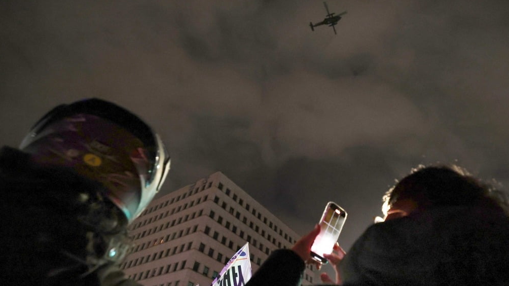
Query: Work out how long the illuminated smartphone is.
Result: 152 mm
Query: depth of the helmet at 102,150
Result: 630 mm
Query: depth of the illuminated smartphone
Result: 830 mm
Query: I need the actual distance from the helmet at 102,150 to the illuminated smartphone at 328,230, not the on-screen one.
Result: 533 mm
